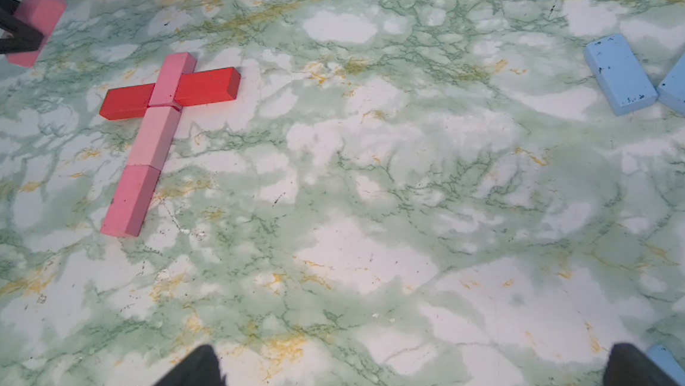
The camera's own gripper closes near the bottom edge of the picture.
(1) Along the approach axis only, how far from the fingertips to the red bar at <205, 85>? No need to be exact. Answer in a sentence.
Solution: It's 32 centimetres.
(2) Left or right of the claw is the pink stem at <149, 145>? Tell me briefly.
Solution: left
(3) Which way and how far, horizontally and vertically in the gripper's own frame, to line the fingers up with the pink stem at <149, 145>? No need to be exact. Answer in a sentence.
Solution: The gripper should go 25 centimetres left and 9 centimetres down.
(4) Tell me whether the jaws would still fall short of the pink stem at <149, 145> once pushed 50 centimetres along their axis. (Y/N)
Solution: N
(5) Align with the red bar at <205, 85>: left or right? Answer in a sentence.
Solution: The answer is left.
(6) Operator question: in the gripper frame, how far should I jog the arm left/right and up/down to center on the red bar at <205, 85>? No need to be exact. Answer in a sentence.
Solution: The in-plane displacement from the gripper axis to the red bar at <205, 85> amounts to 20 centimetres left and 5 centimetres down.
